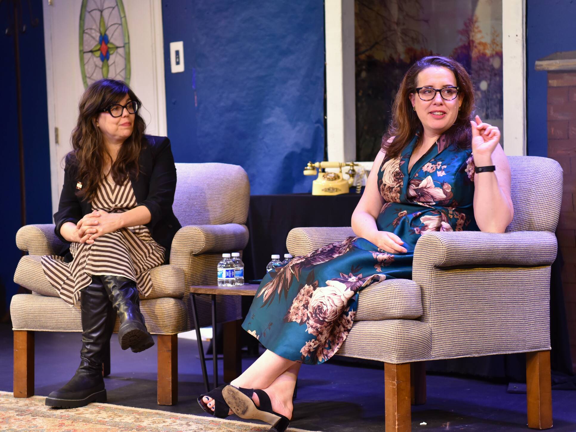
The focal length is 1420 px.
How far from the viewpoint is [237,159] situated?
8803mm

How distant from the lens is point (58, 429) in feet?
16.2

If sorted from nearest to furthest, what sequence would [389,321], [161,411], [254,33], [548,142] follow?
[389,321]
[161,411]
[548,142]
[254,33]

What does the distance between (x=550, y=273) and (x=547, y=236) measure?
1.44ft

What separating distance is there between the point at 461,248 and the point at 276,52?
13.8 ft

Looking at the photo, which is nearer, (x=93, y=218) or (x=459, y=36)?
(x=93, y=218)

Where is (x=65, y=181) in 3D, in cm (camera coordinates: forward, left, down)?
(610, 96, -15)

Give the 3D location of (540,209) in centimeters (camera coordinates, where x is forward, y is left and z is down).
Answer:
(521, -93, -2)

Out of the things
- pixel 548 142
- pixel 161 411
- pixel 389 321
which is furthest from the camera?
pixel 548 142

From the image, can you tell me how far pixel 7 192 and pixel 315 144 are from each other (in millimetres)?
3285

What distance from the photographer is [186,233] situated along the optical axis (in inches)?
238

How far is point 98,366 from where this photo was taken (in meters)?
5.63

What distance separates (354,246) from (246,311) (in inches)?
122

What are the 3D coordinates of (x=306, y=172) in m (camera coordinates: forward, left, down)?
(7.63, -0.10, -0.24)

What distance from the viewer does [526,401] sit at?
545 centimetres

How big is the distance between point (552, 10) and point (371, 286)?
264 cm

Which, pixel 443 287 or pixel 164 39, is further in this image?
pixel 164 39

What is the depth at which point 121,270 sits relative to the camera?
5493 millimetres

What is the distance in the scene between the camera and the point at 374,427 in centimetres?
501

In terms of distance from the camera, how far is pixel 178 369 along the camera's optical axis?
6.75m

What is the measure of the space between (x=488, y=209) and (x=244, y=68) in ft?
13.5

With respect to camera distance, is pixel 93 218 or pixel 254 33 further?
pixel 254 33

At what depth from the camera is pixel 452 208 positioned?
5042 mm
